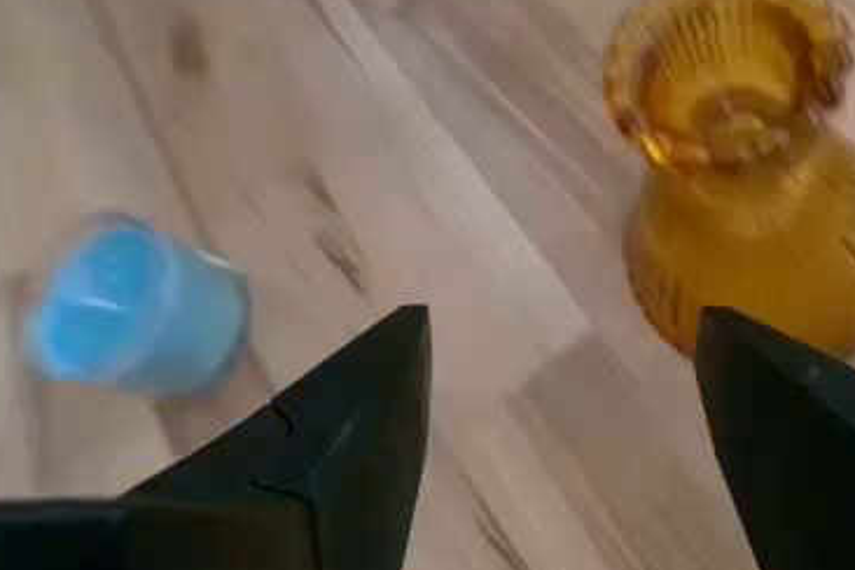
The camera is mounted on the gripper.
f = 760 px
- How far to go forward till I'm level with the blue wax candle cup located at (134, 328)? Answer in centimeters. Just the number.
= 9.6
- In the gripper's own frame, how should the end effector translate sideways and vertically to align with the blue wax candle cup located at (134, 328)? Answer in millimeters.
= 118 to the left, then 53 down
